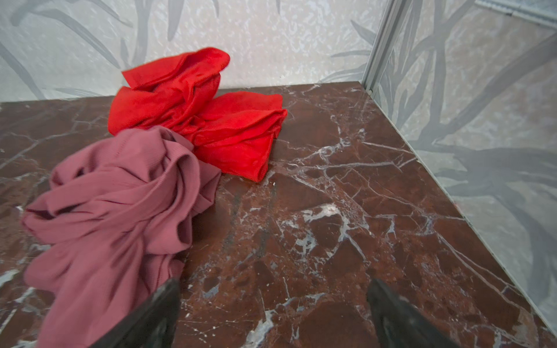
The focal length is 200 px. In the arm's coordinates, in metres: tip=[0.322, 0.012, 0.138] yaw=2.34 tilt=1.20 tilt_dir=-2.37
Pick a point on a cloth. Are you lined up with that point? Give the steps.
Cloth: pixel (119, 207)
Going straight down, the gripper lands at: (271, 325)
Error right in the image ≈ -0.147 m
Error up in the image ≈ 0.082 m
Image right, in the arm's axes = (cos(yaw), sin(yaw)) = (cos(2.34), sin(2.34)) = (-0.696, 0.718)
Image up, in the arm's axes = (-sin(yaw), cos(yaw)) = (-0.718, -0.696)
Move = error right * image right + error up * image up = -0.147 * (-0.696, 0.718) + 0.082 * (-0.718, -0.696) = (0.043, -0.163) m
Target = tip + move = (0.322, 0.012) + (0.043, -0.163) = (0.365, -0.151) m
Length of the move = sqrt(0.043^2 + (-0.163)^2) = 0.169 m
Lined up (within 0.02 m)? 0.169 >= 0.02, so no
